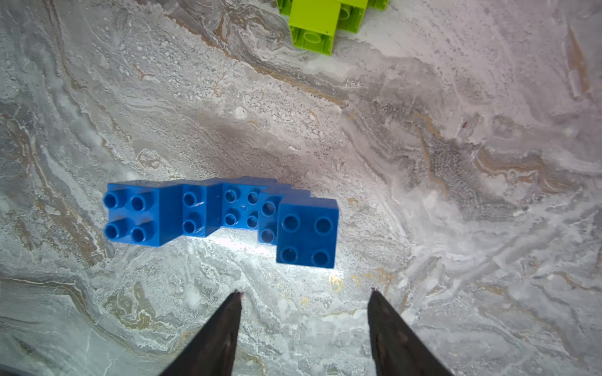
> farther from camera: the point at (324, 244) than the point at (202, 92)?
[a] Yes
[b] No
[b]
> Is it the point at (236, 230) or the point at (387, 54) that's closer to the camera?
[a] the point at (236, 230)
[b] the point at (387, 54)
[b]
> How far does the point at (535, 103) sit from the point at (398, 262)?
[a] 0.16 meters
[b] 0.72 meters
[c] 0.44 meters
[d] 0.26 meters
[a]
> What depth would a depth sensor at the camera report for the point at (398, 262)?
[a] 0.39 meters
[b] 0.19 meters
[c] 0.55 meters
[d] 0.27 meters
[b]
> What's the straight distance from the point at (313, 327) over to the point at (236, 230)?
[a] 0.05 meters
[b] 0.12 meters
[c] 0.17 meters
[d] 0.08 meters
[b]
> Find the distance between the point at (313, 327) and the camera.
[a] 0.11 meters
[b] 0.21 meters
[c] 0.06 meters
[d] 0.03 meters
[b]
